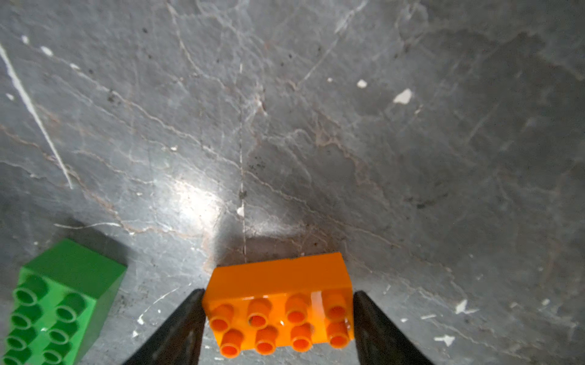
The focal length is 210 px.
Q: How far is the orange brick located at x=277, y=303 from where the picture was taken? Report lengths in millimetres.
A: The camera is 87 millimetres from the orange brick located at x=277, y=303.
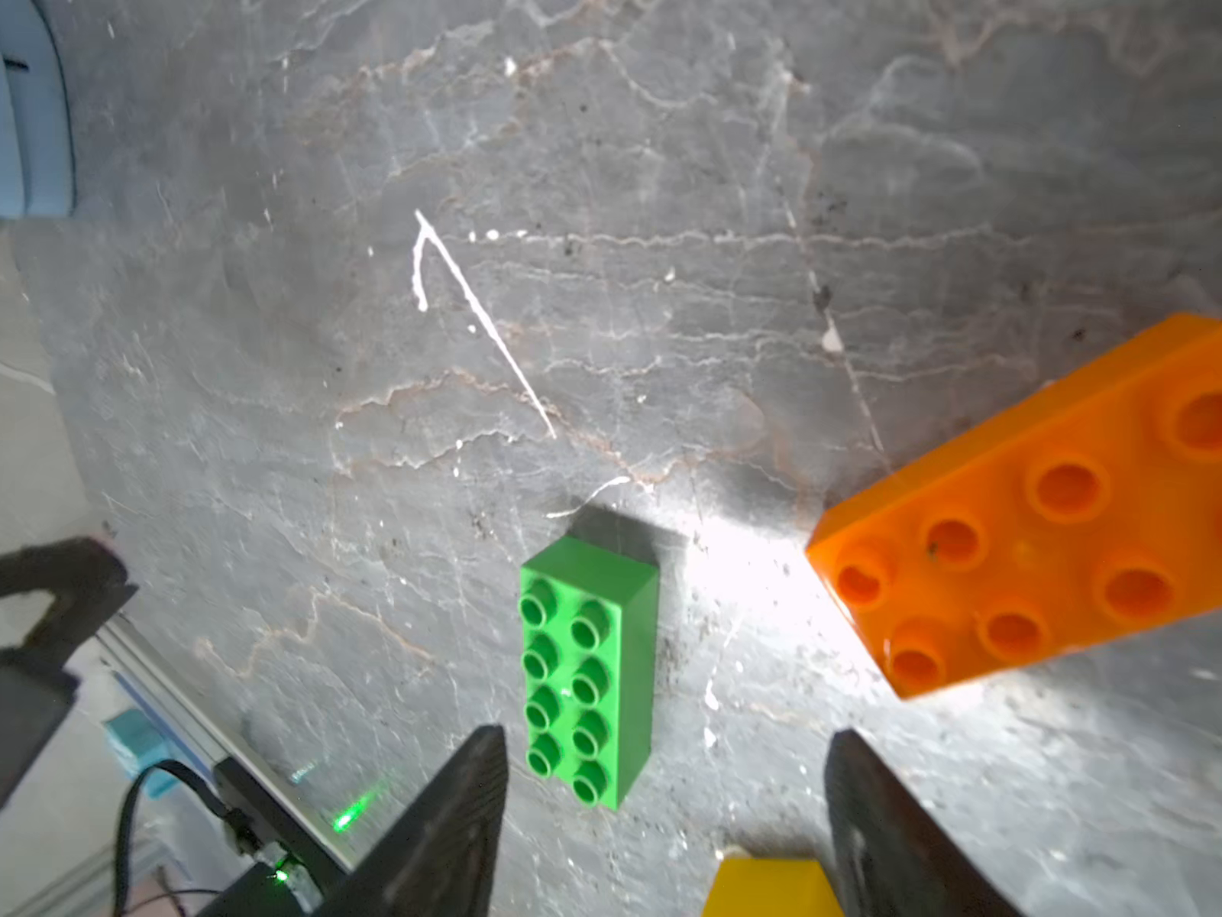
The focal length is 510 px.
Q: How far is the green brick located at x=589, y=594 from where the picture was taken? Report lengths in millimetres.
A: The camera is 124 millimetres from the green brick located at x=589, y=594.
